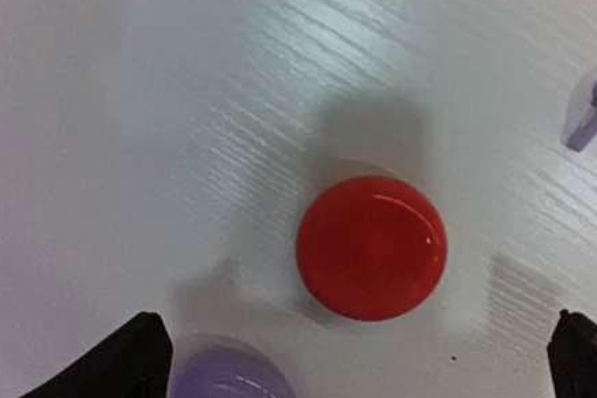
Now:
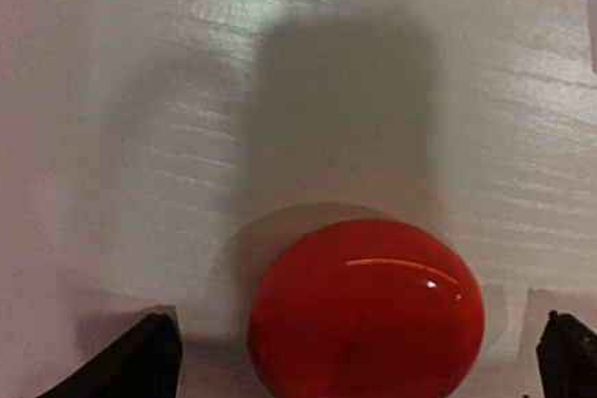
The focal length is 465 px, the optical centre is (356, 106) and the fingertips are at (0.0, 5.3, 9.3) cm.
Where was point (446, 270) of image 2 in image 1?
[427, 217]
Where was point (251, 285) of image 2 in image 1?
[306, 204]
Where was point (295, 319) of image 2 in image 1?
[333, 220]
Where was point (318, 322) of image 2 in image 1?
[344, 225]
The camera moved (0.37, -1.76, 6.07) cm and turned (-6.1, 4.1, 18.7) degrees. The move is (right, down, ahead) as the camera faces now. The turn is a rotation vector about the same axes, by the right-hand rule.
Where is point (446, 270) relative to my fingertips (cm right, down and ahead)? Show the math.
In image 1: (427, 217)
Lens distortion: small
Without the rotation = (427, 217) rotated by (6.1, -4.1, -18.7) degrees = (416, 143)
Parallax in y = 143 - 270 = -127 px
Pixels from centre = 143 - 106 = 37 px
Depth = (focal length * move down - pixels from centre * move ahead) / parallax = (465 * (-1.76) - 37 * 6.07) / (-127) = (-818.4 - 224.59) / (-127) = -1042.99 / (-127) = 8.2 cm
Right of the camera ≈ 1.7 cm
Down from the camera ≈ 3.1 cm
Offset = (right, down, depth) - fingertips = (1.7, 3.1, 8.2) - (0.0, 5.3, 9.3) = (1.7, -2.2, -1.1) cm
Would the fingertips close on that exact spot? no
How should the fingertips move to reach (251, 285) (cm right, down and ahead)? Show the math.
In image 1: (306, 204)
Lens distortion: too large to triangulate
Depth ≈ 9.5 cm
Right of the camera ≈ -2.3 cm
Down from the camera ≈ 3.9 cm
Offset = (right, down, depth) - fingertips = (-2.3, 3.9, 9.5) - (0.0, 5.3, 9.3) = (-2.3, -1.4, 0.2) cm
Would the fingertips close on that exact spot? maybe
